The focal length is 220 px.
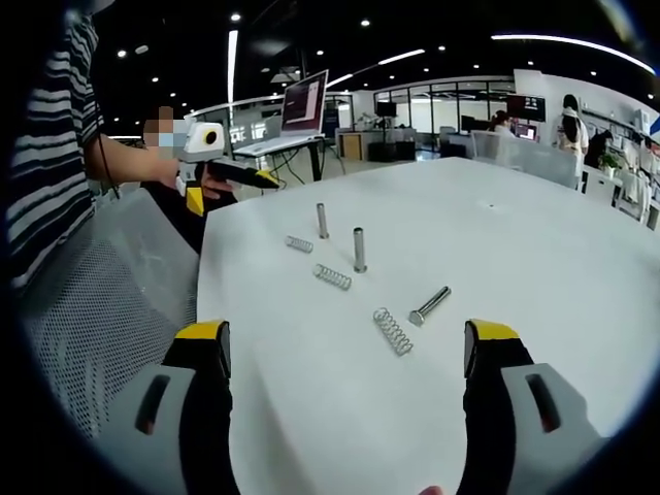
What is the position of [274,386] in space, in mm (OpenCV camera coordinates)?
(-54, 123, 145)

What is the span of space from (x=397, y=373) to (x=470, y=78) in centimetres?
624.5

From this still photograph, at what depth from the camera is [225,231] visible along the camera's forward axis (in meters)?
0.463

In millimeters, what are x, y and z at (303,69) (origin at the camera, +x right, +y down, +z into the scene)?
(-175, -823, 829)

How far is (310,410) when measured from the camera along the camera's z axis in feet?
0.408

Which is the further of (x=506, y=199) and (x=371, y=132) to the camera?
(x=371, y=132)

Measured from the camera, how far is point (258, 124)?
4729 mm

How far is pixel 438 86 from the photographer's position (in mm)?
4270

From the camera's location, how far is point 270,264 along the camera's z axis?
1.059 feet

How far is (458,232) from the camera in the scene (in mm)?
367

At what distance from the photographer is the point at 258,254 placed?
354mm

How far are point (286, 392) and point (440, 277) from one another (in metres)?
0.220

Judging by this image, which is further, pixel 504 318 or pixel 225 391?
pixel 504 318

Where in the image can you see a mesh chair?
(114,298)

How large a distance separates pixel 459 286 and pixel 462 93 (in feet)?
19.690

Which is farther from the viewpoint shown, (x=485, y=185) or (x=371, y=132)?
(x=371, y=132)

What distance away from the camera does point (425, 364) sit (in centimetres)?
15.2

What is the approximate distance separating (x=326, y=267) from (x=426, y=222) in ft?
0.781
